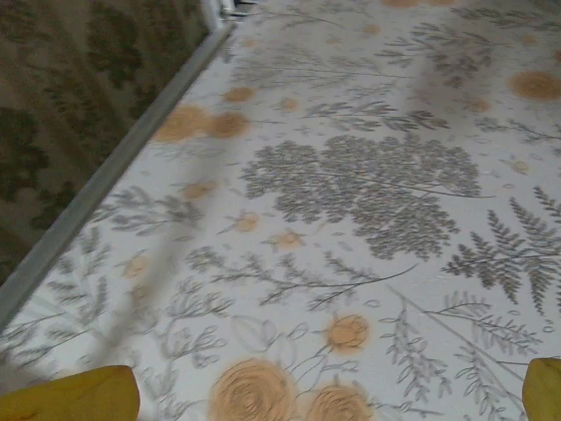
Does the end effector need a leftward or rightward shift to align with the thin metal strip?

left

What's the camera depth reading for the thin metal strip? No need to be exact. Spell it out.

twenty-nine centimetres

